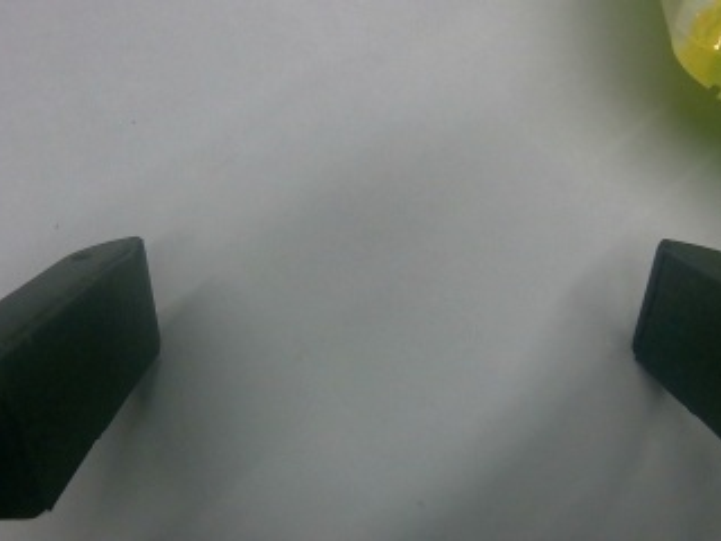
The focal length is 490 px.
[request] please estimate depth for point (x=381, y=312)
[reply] 9.7 centimeters.
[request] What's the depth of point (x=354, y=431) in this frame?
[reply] 8.9 centimeters.
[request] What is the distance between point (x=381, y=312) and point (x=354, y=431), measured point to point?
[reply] 2.3 centimeters.
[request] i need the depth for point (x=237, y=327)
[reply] 9.6 centimeters.
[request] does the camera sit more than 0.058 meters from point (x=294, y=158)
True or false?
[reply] True.
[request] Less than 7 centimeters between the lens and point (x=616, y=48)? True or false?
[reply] False.
